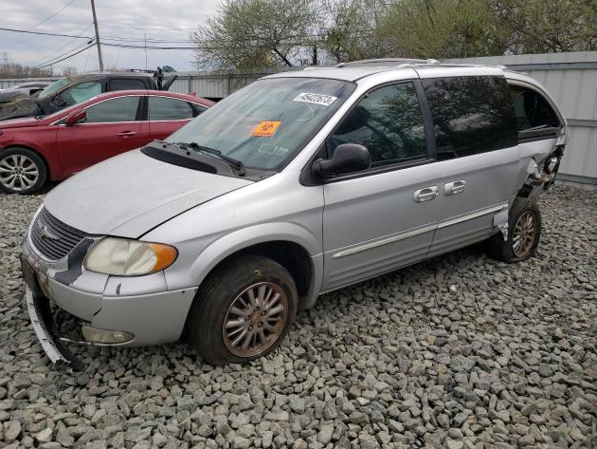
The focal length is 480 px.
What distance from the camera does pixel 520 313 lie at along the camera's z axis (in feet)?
12.4

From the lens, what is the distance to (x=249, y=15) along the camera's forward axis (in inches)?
646

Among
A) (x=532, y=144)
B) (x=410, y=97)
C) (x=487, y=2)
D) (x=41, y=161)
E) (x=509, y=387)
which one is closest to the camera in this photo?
(x=509, y=387)

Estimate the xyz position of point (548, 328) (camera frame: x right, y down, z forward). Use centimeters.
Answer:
(184, 77, 355)

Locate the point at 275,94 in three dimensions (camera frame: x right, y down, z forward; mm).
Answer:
(-172, -959, 3557)

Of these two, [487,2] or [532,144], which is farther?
[487,2]

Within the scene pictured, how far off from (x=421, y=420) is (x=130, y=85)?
7872mm

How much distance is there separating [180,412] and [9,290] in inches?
81.4

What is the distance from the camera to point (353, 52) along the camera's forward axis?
1547 centimetres

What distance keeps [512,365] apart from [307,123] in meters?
2.03

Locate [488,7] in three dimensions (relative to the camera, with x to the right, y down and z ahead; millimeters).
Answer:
(4621, -5278, 11723)

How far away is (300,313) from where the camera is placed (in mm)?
3589

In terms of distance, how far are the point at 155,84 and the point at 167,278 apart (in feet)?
23.9

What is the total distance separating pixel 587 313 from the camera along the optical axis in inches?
149

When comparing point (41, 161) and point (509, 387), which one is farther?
point (41, 161)

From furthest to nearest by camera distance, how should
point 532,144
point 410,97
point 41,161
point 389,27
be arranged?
1. point 389,27
2. point 41,161
3. point 532,144
4. point 410,97

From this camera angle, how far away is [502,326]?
3560 mm

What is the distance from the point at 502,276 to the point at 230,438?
301 centimetres

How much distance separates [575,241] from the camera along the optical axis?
17.7 ft

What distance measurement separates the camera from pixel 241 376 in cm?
284

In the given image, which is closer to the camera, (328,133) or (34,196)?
(328,133)

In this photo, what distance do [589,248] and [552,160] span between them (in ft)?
3.82

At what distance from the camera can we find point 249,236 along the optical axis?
268cm
